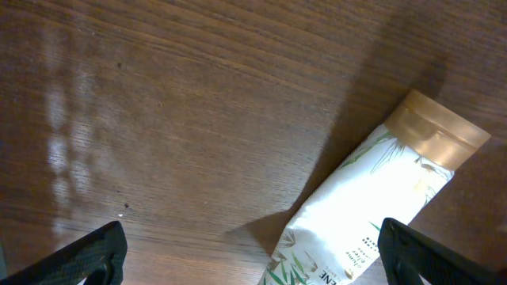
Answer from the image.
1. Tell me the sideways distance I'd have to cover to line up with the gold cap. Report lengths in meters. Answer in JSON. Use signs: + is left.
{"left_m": -0.102}
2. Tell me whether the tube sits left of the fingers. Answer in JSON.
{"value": false}
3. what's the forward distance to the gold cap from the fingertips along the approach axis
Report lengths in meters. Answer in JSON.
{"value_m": 0.052}
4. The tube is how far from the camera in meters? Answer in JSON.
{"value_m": 0.150}
